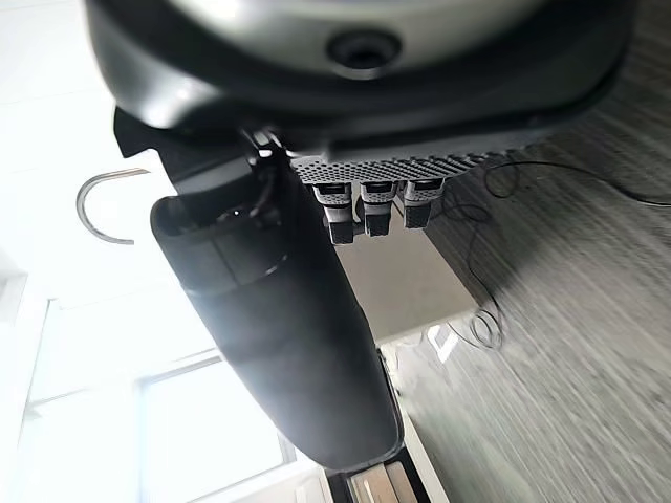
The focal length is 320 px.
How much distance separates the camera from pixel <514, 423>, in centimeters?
It's about 105.9 cm away.
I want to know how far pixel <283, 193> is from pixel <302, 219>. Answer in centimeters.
0.8 cm or so.
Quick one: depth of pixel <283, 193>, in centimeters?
6.5 cm.
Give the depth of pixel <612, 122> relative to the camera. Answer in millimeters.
609 mm or so.
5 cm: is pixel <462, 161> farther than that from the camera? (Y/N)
Y
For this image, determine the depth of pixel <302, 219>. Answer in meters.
That's 0.071 m.
